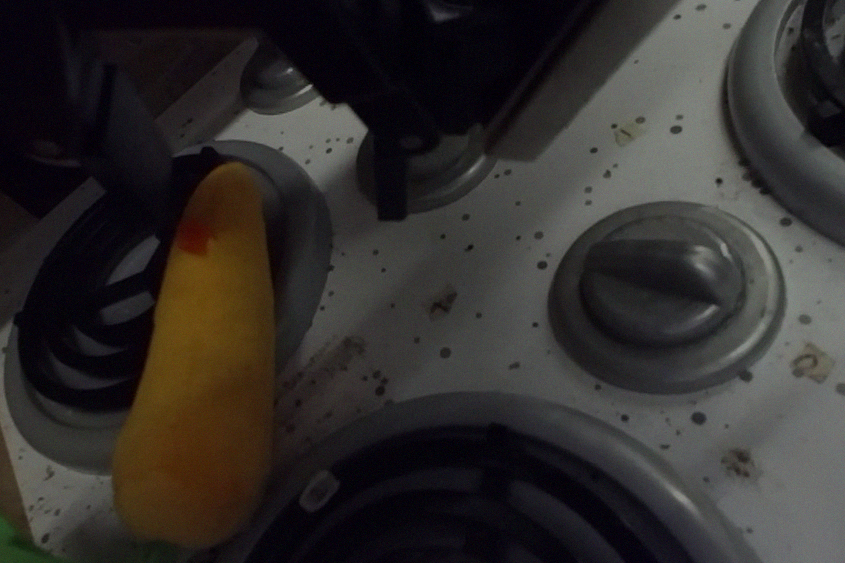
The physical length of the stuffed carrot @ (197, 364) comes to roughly 9.7 cm.
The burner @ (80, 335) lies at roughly 23.2 cm from the camera.
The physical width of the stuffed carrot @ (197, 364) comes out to 3.3 cm.
